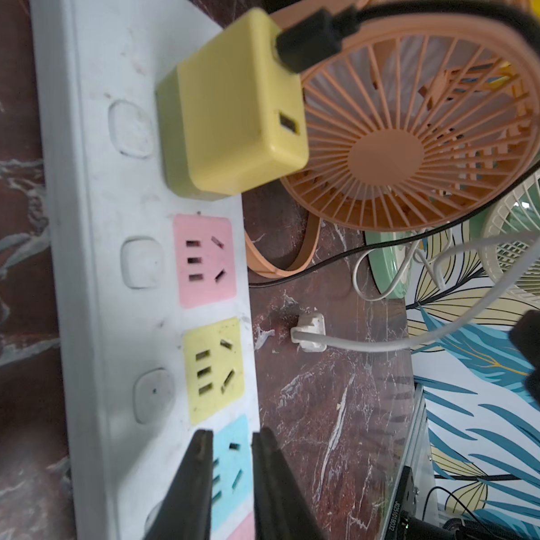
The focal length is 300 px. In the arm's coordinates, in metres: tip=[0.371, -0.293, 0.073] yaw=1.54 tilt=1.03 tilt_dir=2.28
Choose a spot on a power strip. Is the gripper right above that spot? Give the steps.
Power strip: pixel (150, 267)
Spot straight below the gripper: (179, 423)
Offset right in the image ≈ -0.018 m
Offset up in the image ≈ 0.051 m
Image right, in the arm's axes = (cos(yaw), sin(yaw)) = (cos(1.54), sin(1.54)) = (0.031, 1.000)
Image up, in the arm's axes = (-sin(yaw), cos(yaw)) = (-1.000, 0.031)
Move = offset right * image right + offset up * image up = -0.018 * (0.031, 1.000) + 0.051 * (-1.000, 0.031) = (-0.052, -0.016) m
Goal = tip + move = (0.371, -0.293) + (-0.052, -0.016) = (0.319, -0.309) m
Length of the move = sqrt((-0.052)^2 + (-0.016)^2) = 0.054 m
Lined up (within 0.02 m)? 0.054 >= 0.02, so no
